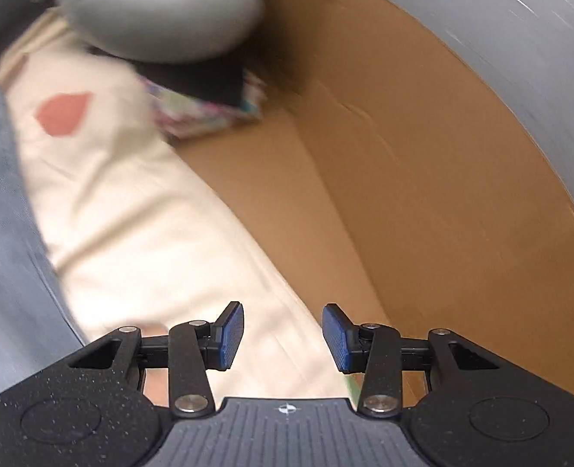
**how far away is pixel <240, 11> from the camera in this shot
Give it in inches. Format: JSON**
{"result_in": 11.4}

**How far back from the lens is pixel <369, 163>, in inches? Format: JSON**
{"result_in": 13.2}

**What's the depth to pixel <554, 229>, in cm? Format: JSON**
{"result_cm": 16.4}

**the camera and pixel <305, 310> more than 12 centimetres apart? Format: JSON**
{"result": true}

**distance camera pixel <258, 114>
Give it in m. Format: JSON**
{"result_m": 0.374}

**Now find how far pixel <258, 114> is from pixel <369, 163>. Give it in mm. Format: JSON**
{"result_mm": 148}

